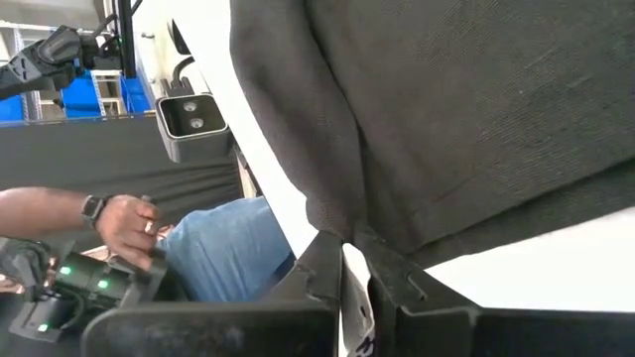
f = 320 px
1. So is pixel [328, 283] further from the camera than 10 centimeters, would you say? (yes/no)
No
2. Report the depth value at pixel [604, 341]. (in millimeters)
Maybe 36 millimeters.
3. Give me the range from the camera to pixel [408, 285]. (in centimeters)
That's 6.5 centimeters.
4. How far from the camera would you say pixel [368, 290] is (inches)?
I'd estimate 3.2 inches.
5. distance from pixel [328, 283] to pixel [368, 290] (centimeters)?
Looks like 2.0 centimeters.
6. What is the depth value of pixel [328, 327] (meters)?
0.035 meters.
